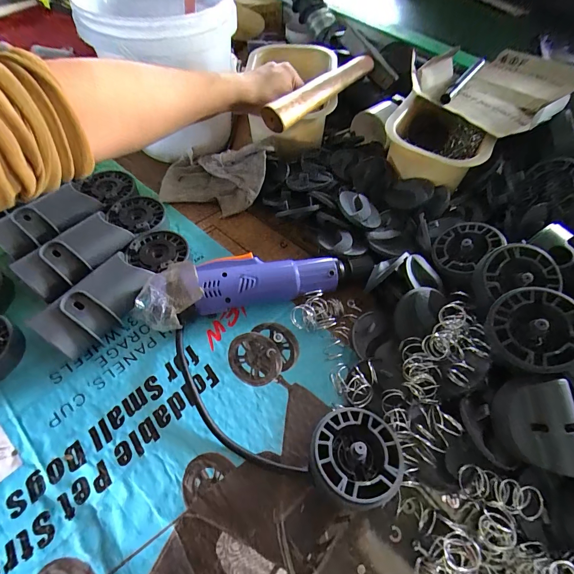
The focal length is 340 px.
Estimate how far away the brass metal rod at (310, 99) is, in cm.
43.3
